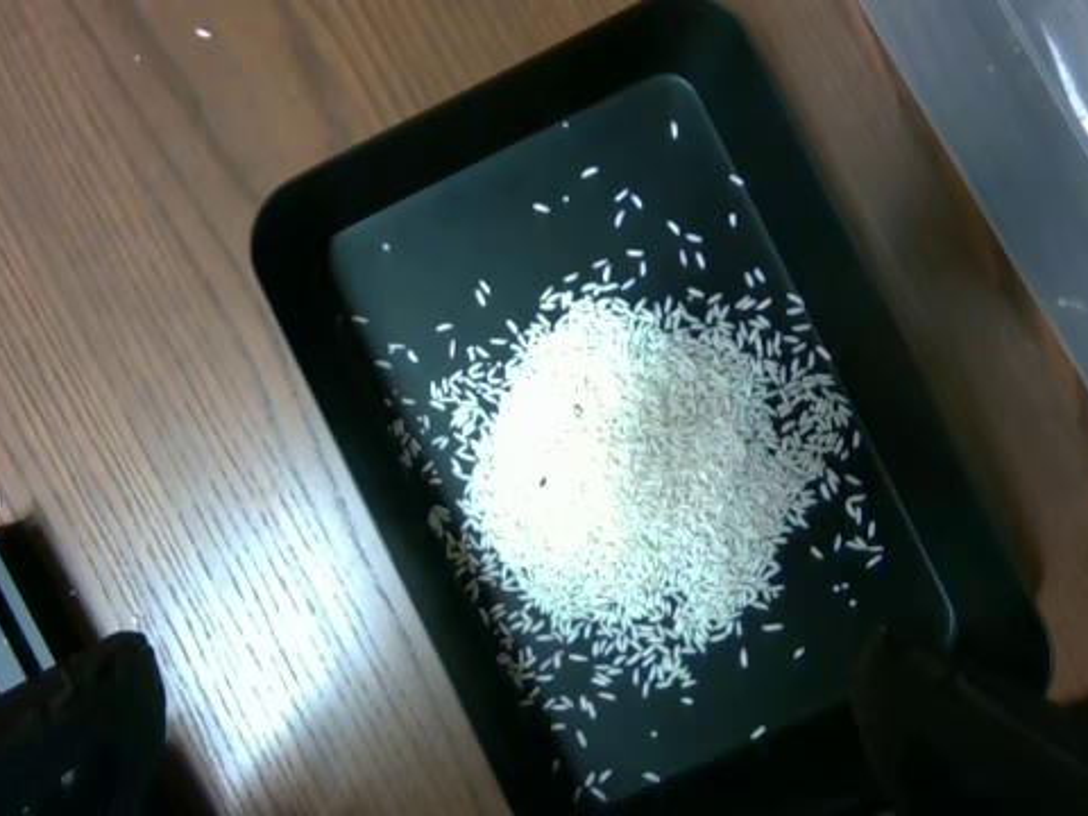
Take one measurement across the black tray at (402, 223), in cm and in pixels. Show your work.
Actual size ≈ 19.7 cm
Edge pixels: (404, 577), (896, 334)
Apparent size = √((896 - 404)² + (577 - 334)²) = 549 px
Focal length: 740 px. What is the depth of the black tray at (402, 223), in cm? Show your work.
Depth = focal length × actual size / apparent size = 740 × 19.7 / 549 = 26.6 cm
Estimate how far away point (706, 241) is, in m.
0.280
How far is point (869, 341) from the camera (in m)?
0.264
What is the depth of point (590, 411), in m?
0.283
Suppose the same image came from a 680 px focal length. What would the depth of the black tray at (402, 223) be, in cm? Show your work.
Depth = focal length × actual size / apparent size = 680 × 19.7 / 549 = 24.4 cm
